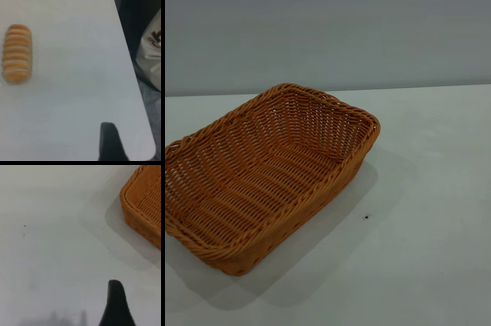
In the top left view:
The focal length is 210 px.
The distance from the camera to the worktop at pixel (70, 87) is 48.7 cm.
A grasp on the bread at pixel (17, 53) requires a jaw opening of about 6.3 cm.
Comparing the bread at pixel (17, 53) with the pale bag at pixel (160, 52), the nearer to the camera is the bread.
